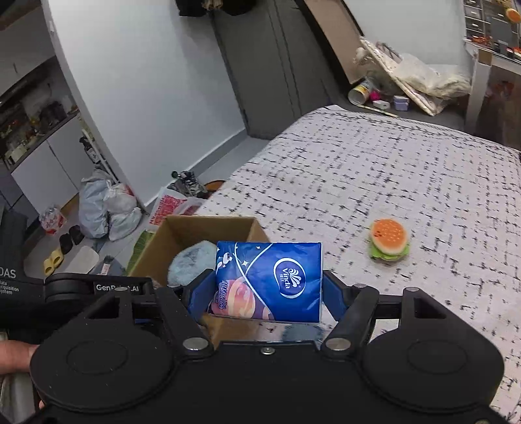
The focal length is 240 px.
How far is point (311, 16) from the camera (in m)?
0.578
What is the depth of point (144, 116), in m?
1.107
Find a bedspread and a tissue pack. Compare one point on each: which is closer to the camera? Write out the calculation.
Bedspread: pixel (406, 170), depth ≈ 39.1 cm
Tissue pack: pixel (270, 280), depth ≈ 12.6 cm
Comparison: 12.6 < 39.1
Closer: tissue pack
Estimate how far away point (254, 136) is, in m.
1.687
